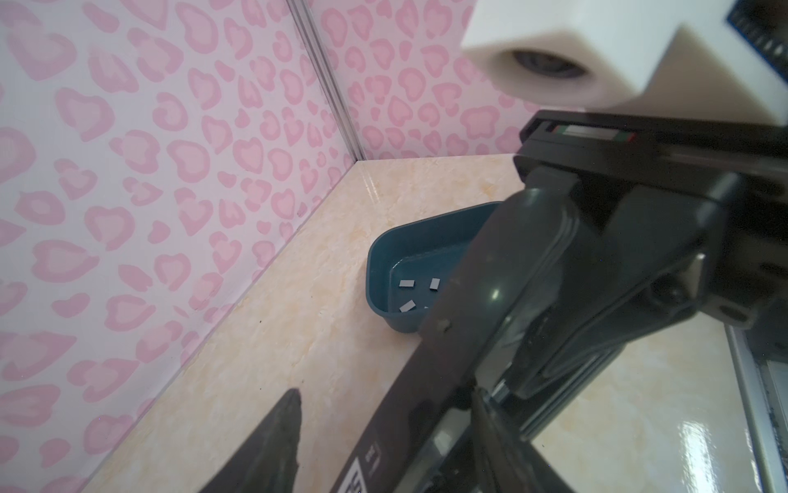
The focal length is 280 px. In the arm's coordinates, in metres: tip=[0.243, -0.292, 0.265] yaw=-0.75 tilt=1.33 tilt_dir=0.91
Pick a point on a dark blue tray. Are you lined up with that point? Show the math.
Dark blue tray: pixel (420, 250)
Going straight down, the gripper lands at: (389, 415)
Error right in the picture ~ -0.009 m, ignoring height (the point only appears right of the landing spot because of the viewpoint)
Error up in the picture ~ 0.319 m
Picture right, in the arm's axes = (cos(yaw), sin(yaw)) = (cos(-0.75), sin(-0.75)) = (0.732, -0.682)
Picture up, in the arm's axes = (-sin(yaw), cos(yaw)) = (0.682, 0.732)
Move = error right * picture right + error up * picture up = -0.009 * (0.732, -0.682) + 0.319 * (0.682, 0.732) = (0.211, 0.240) m
New position = tip + move = (0.243, -0.292) + (0.211, 0.240) = (0.454, -0.052) m
Length of the move = sqrt(0.211**2 + 0.240**2) = 0.320 m
Lined up (within 0.02 m)? 0.320 >= 0.02, so no
